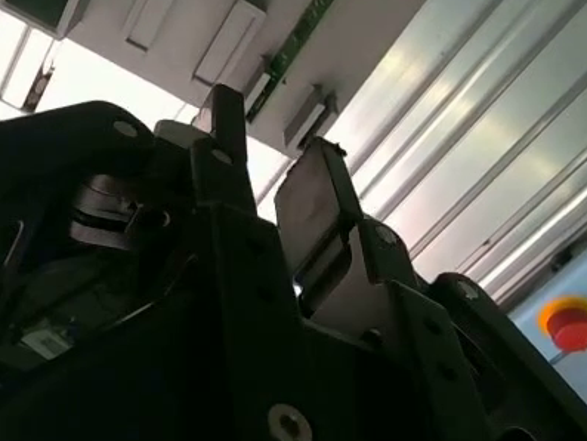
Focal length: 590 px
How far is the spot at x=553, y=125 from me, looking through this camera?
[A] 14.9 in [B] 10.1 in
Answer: A
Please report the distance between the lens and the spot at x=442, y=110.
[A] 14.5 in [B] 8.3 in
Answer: A
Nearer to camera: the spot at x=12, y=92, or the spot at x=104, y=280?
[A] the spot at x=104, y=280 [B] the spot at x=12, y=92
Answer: A
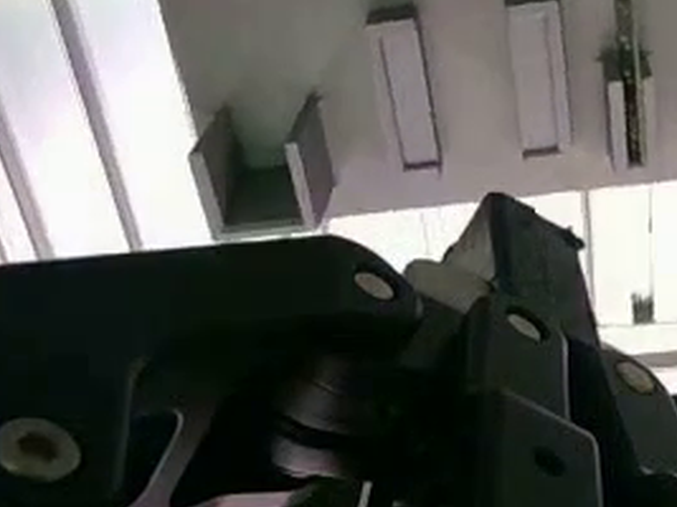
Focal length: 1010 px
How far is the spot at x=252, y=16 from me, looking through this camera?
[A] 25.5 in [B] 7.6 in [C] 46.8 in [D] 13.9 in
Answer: D
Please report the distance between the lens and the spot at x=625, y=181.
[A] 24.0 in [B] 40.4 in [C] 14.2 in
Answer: C
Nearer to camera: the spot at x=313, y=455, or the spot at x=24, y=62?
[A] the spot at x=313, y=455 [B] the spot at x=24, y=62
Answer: A
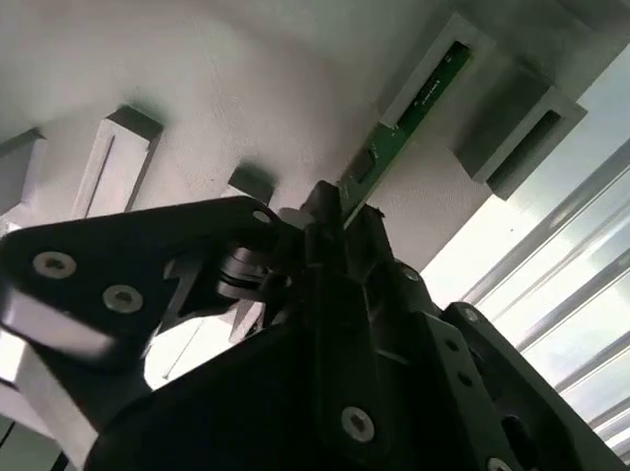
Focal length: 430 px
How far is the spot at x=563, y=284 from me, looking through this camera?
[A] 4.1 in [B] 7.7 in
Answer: B
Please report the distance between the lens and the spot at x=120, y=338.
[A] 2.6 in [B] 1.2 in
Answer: A
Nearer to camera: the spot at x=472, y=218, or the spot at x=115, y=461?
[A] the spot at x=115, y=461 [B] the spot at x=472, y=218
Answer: A
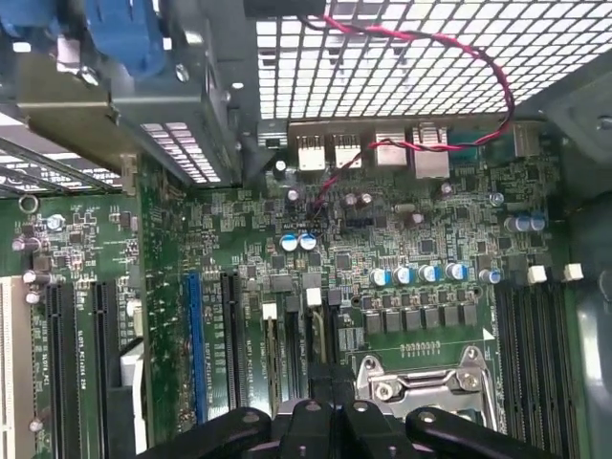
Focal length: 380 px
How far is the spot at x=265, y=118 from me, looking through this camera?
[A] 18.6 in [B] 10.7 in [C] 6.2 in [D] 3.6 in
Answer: C
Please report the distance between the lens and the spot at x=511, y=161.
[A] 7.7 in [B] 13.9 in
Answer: A
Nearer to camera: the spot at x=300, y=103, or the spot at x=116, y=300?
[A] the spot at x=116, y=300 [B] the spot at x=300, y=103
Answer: B
